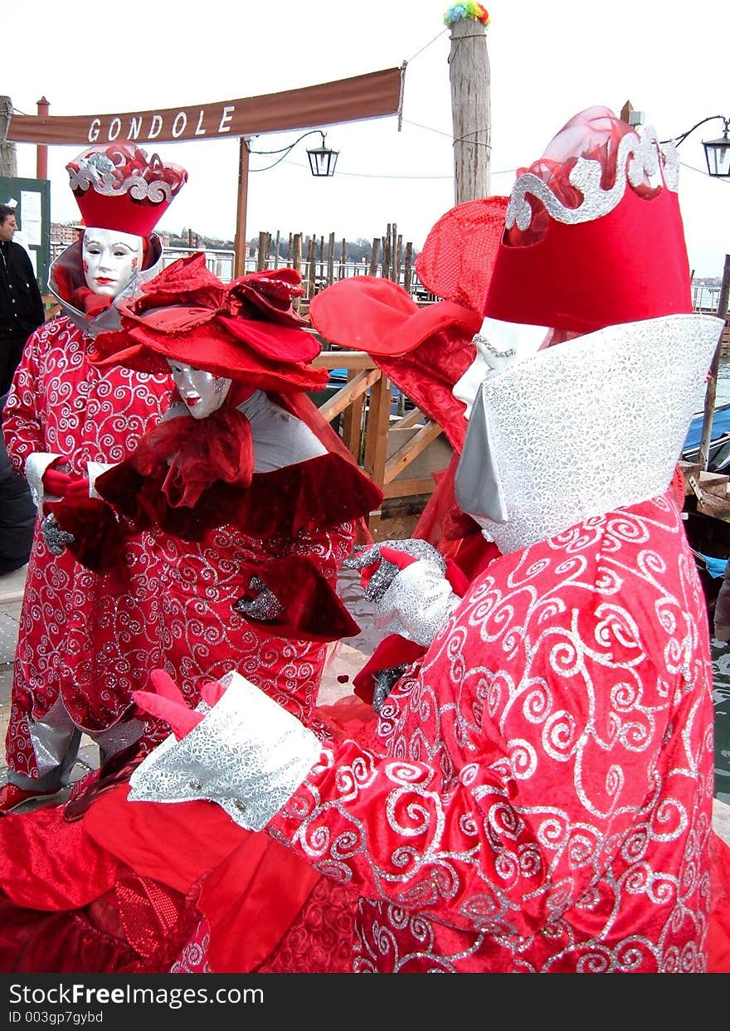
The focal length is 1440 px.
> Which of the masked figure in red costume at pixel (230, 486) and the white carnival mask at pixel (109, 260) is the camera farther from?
white carnival mask
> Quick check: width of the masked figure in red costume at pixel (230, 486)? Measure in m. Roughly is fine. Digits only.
0.7
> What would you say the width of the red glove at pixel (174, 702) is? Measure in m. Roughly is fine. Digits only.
0.1
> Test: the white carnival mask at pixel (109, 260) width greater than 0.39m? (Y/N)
N
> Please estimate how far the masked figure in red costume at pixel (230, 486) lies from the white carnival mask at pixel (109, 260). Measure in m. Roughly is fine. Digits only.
0.9
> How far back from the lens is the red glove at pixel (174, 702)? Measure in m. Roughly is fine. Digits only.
2.3
